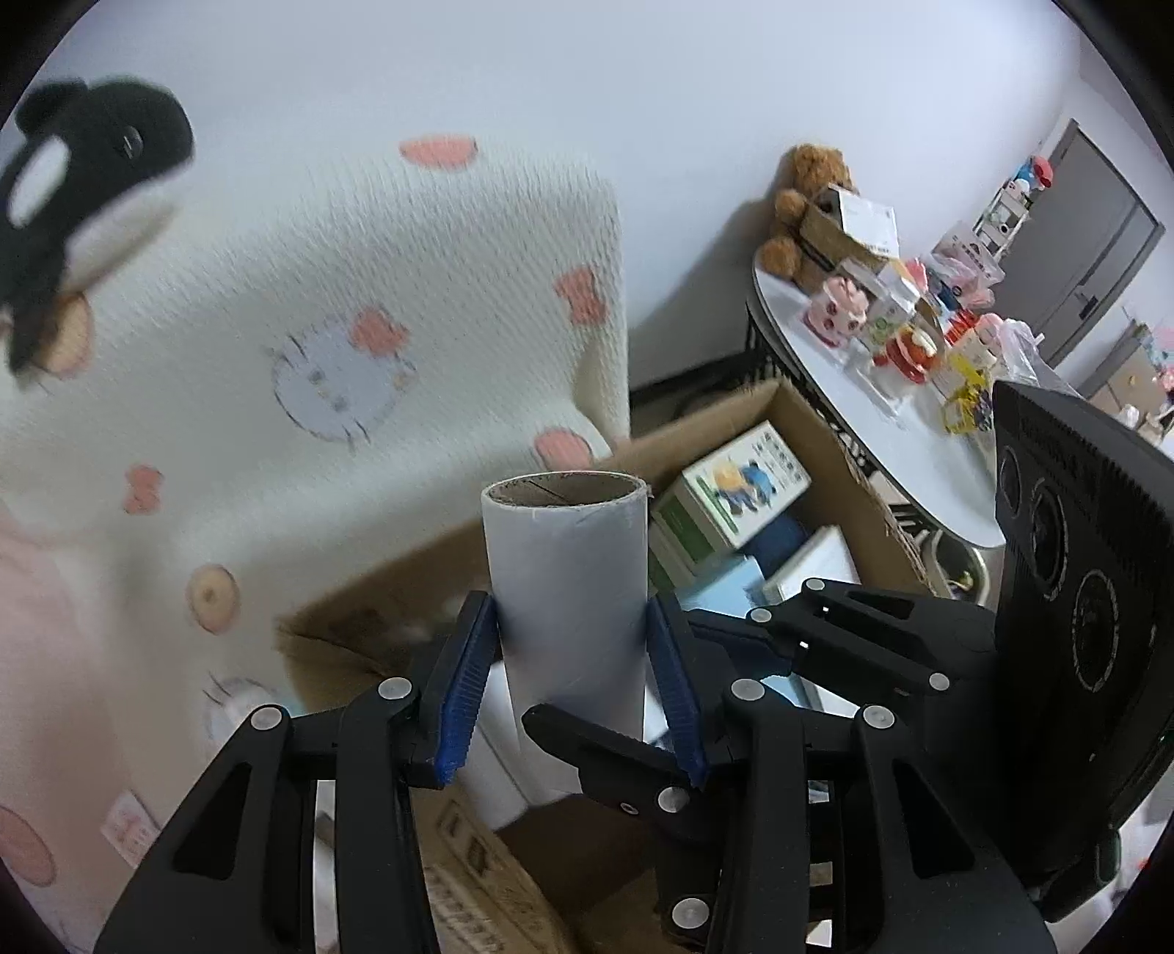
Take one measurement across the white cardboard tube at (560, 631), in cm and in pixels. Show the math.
Real size ≈ 3.8 cm
Opposite edges: (500, 631), (643, 631)
Size in the image = 643 − 500 = 143 px
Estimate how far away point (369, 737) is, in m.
0.063
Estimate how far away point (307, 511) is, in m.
0.337
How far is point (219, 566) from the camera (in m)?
0.293
